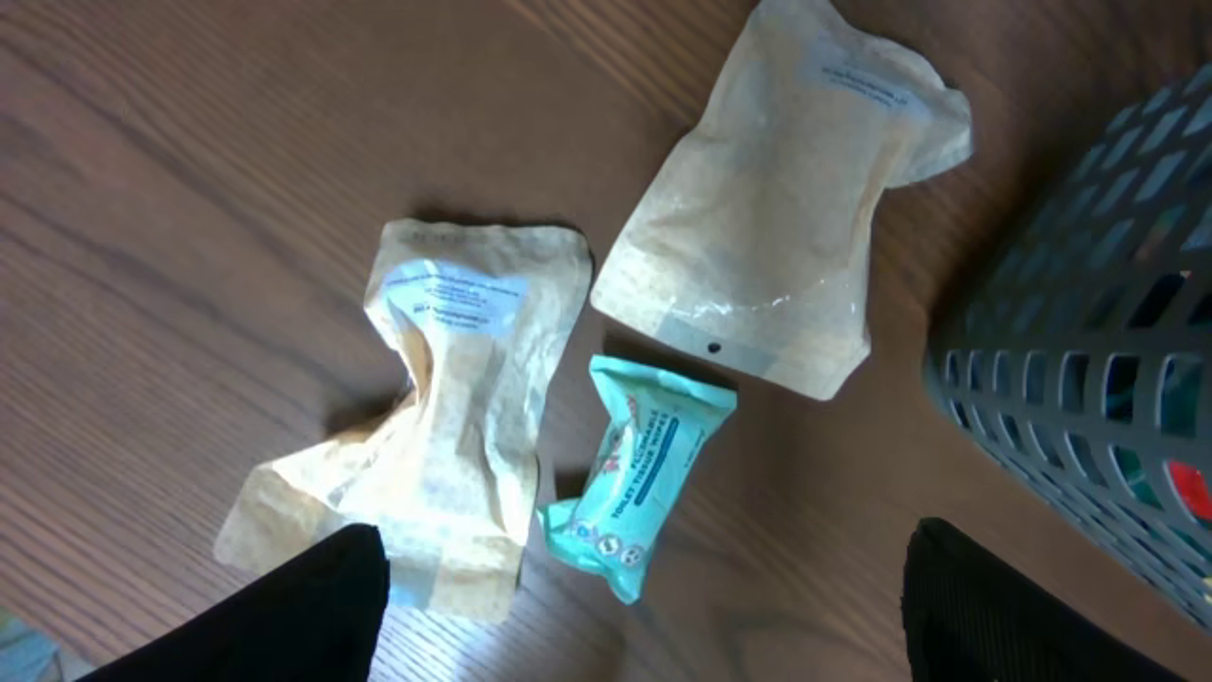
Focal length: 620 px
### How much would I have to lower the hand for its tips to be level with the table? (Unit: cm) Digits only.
26.8

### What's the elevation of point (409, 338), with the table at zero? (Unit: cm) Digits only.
5.8

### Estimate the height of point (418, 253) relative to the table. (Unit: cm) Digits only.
5.4

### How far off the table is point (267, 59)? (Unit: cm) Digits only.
0.0

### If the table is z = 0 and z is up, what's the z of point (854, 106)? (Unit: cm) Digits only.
5.1

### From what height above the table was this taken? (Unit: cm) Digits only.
36.2

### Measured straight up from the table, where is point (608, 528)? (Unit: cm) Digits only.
4.3

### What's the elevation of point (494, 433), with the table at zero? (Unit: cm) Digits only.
2.0

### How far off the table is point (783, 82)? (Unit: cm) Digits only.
3.4

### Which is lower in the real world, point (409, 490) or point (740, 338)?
point (740, 338)

